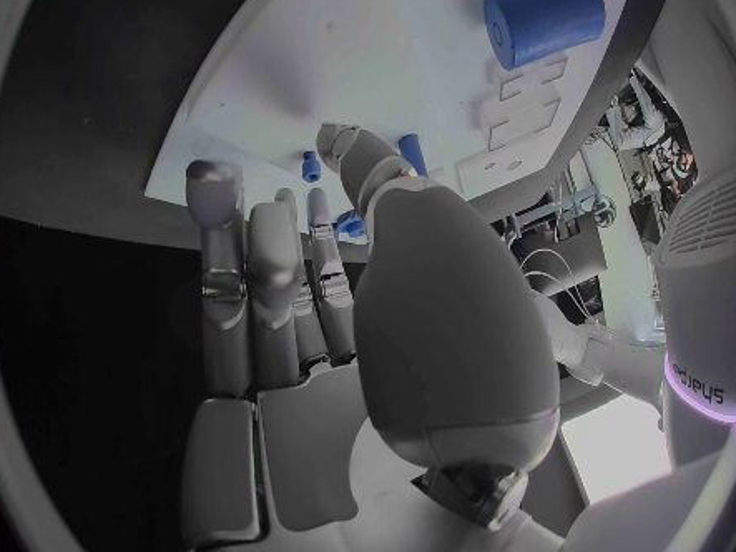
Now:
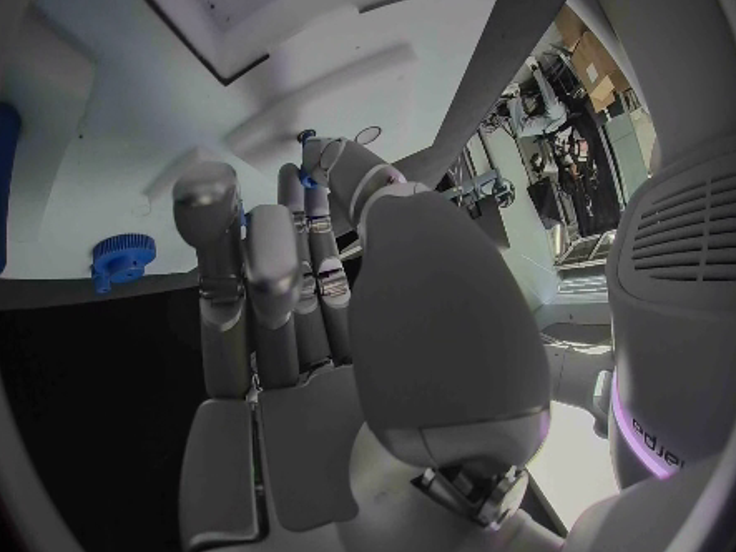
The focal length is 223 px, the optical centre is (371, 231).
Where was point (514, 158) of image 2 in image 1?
[614, 174]
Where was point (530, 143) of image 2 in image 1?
[631, 157]
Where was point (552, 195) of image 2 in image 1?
[653, 216]
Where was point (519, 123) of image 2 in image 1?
[618, 135]
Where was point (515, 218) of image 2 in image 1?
[615, 239]
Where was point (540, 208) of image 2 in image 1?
[641, 230]
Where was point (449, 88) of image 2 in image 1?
[556, 139]
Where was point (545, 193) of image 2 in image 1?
[647, 214]
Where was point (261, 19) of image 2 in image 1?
[507, 135]
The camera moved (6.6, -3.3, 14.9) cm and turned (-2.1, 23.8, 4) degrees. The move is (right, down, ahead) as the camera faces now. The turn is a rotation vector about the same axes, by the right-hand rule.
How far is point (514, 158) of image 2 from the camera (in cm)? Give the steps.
In image 1: (614, 174)
Lens distortion: too large to triangulate
Depth ≈ 272.9 cm
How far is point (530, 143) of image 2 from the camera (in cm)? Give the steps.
In image 1: (631, 157)
Lens distortion: too large to triangulate
Depth ≈ 245.6 cm
